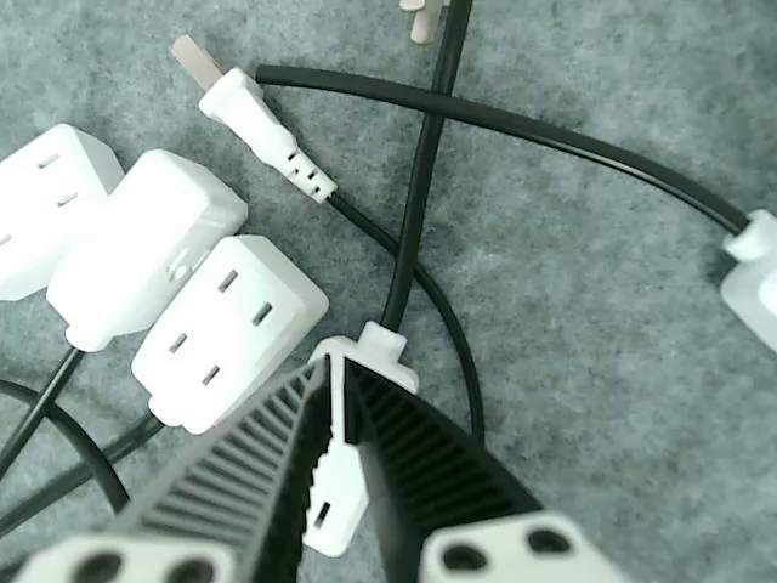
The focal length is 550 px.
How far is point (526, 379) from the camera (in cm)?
12.8
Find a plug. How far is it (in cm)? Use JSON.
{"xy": [171, 209], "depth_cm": 12.0}
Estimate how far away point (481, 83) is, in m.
0.125
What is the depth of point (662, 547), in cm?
13.1
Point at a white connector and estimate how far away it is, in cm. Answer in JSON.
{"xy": [249, 306], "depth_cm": 12.1}
